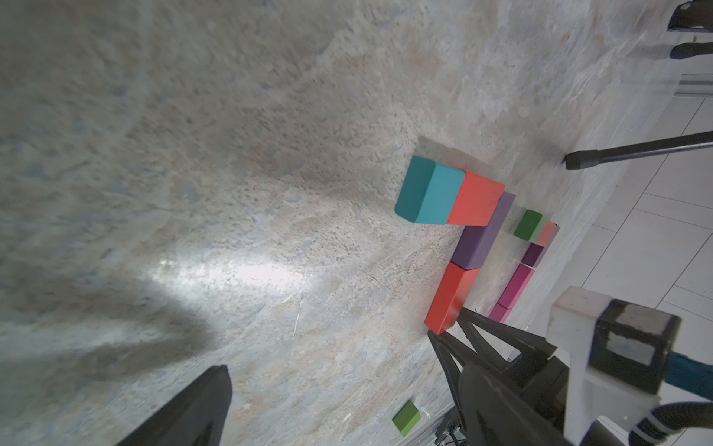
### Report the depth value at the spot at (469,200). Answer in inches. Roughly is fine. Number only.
6

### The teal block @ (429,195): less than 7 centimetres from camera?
No

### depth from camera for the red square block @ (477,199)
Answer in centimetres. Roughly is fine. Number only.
15

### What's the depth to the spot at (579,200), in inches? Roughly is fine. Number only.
16

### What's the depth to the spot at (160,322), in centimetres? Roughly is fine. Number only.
8

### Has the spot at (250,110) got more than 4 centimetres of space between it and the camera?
Yes

